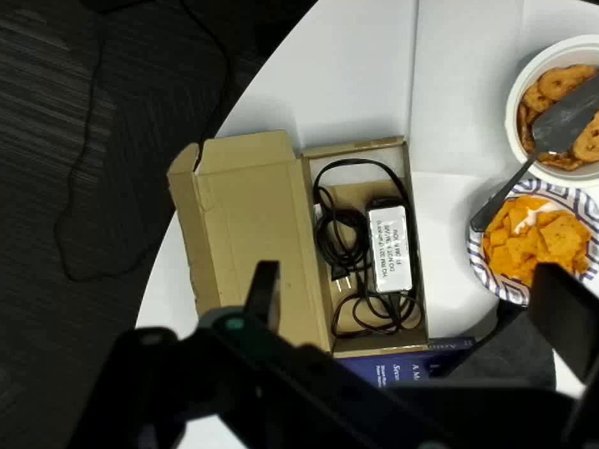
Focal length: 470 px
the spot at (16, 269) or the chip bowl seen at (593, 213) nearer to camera The chip bowl seen at (593, 213) is nearer the lens.
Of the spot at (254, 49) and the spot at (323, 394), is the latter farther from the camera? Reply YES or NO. NO
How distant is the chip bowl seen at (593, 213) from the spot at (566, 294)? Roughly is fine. 446 mm
